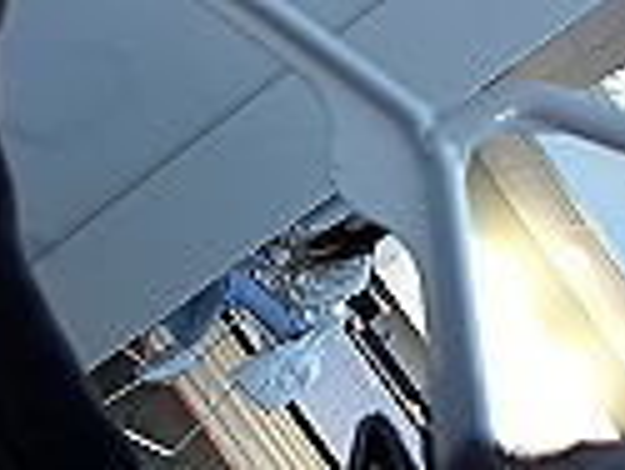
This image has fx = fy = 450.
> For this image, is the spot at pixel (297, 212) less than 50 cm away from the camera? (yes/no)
Yes
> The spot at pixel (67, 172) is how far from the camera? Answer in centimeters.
Depth: 37 cm.
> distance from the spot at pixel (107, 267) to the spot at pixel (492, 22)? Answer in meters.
It's about 0.38 m.
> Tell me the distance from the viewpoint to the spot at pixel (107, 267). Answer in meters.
0.39 m or so.
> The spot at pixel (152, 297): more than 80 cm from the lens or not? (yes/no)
No
